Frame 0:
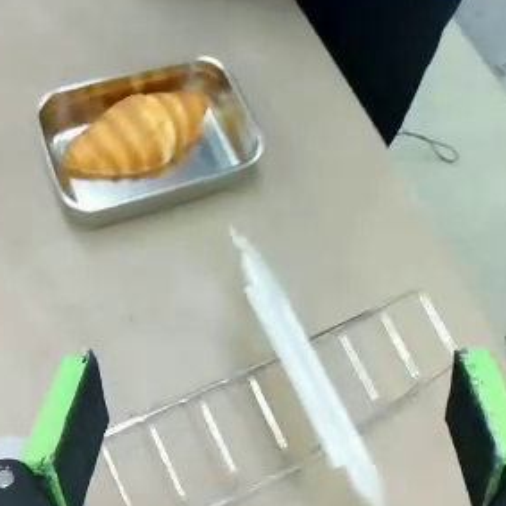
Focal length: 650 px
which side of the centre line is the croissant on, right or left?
left
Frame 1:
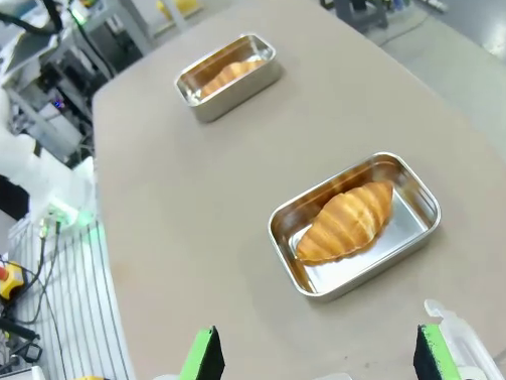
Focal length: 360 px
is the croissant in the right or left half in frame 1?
right
